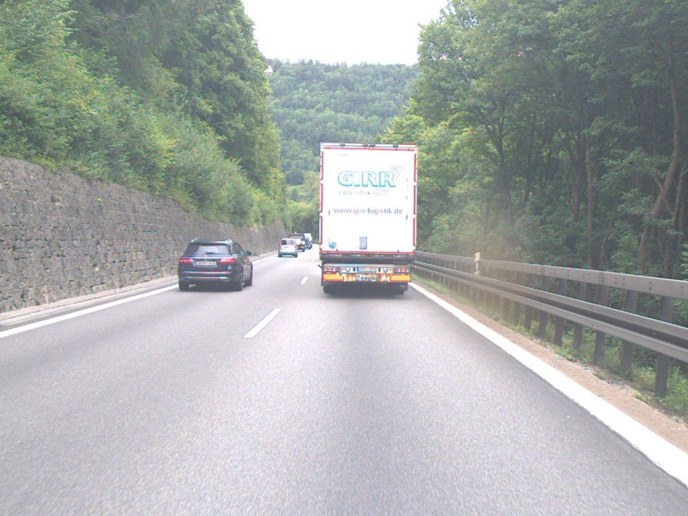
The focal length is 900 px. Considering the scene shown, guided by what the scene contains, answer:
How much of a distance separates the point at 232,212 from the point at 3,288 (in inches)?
1851

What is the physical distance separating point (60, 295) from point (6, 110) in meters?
4.08

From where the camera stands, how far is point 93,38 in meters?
41.8

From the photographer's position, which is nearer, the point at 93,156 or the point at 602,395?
the point at 602,395

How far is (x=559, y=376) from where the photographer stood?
1018 centimetres

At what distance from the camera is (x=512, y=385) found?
31.8ft

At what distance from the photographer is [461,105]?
40.6 metres

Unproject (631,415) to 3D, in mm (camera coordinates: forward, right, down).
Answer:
(8044, 2594, 1348)

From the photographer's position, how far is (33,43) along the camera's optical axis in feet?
81.2

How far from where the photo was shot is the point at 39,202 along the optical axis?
21.0m

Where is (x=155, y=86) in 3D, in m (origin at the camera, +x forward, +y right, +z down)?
(51.15, -10.60, -9.17)

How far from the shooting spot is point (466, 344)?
13308mm

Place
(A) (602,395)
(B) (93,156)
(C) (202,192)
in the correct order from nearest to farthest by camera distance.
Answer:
(A) (602,395) → (B) (93,156) → (C) (202,192)

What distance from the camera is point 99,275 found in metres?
24.4

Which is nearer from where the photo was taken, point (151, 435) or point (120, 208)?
point (151, 435)

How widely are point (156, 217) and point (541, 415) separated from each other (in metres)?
27.7

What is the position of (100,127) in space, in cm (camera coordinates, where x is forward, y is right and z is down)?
(2735, -728, -374)

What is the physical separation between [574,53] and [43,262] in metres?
18.3

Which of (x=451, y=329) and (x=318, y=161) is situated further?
(x=318, y=161)

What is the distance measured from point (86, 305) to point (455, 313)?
8.28 meters

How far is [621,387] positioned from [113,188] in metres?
21.7

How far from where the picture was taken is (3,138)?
19.9 m

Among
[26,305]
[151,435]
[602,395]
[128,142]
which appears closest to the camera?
[151,435]
